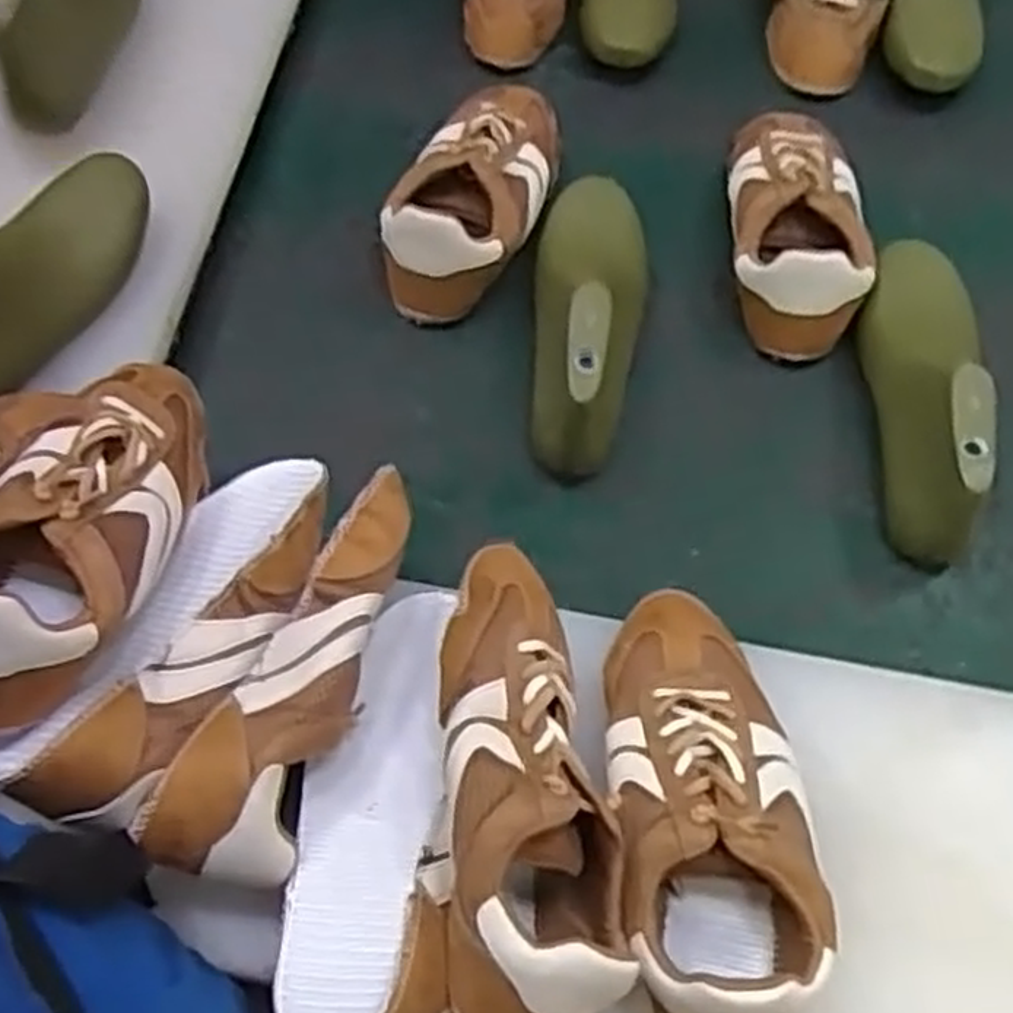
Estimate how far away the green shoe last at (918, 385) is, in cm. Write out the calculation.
Edges: (899, 240), (949, 566)
Real size across the view ≈ 22.6 cm
Size in the image = √((949 - 899)² + (566 - 240)²) = 330 px
Focal length ≈ 1080 px
Depth = focal length · real size / size in the image = 1080 · 22.6 / 330 = 74.0 cm
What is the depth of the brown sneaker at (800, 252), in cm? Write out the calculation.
Edges: (777, 111), (819, 360)
Real size across the view ≈ 19.4 cm
Size in the image = √((819 - 777)² + (360 - 111)²) = 253 px
Depth = focal length · real size / size in the image = 1080 · 19.4 / 253 = 82.8 cm
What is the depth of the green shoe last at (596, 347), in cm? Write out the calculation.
Edges: (594, 175), (585, 479)
Real size across the view ≈ 21.8 cm
Size in the image = √((594 - 585)² + (479 - 175)²) = 304 px
Depth = focal length · real size / size in the image = 1080 · 21.8 / 304 = 77.4 cm
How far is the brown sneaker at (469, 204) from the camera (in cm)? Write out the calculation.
Edges: (546, 100), (392, 302)
Real size across the view ≈ 19.6 cm
Size in the image = √((546 - 392)² + (302 - 100)²) = 254 px
Depth = focal length · real size / size in the image = 1080 · 19.6 / 254 = 83.3 cm
